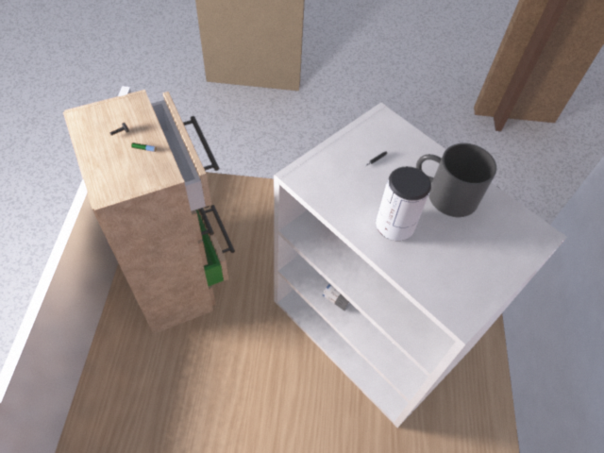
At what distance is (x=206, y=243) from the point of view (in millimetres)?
1305

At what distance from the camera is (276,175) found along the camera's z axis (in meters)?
0.952

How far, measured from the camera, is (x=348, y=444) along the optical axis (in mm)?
1195

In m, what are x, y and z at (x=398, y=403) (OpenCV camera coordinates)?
(0.227, 0.415, 1.238)

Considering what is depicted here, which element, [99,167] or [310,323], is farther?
[310,323]

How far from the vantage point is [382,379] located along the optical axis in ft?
4.159

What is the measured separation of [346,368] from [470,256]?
20.82 inches

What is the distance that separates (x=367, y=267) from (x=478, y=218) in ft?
0.784

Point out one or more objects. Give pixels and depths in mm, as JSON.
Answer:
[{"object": "can", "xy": [403, 203], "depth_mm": 795}, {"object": "battery", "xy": [336, 297], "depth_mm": 1163}, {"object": "mug", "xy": [465, 169], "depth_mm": 938}]

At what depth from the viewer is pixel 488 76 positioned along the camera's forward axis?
259.4 centimetres

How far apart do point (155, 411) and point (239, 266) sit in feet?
1.378

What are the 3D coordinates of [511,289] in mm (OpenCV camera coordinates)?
(335, 100, 843)

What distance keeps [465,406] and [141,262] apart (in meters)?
0.819

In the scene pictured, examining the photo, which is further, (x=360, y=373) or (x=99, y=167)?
(x=360, y=373)

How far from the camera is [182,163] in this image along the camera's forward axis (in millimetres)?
1074

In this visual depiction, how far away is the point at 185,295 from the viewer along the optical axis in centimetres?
123.7

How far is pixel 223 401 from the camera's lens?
1236 mm

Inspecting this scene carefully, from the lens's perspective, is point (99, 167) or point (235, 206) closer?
point (99, 167)
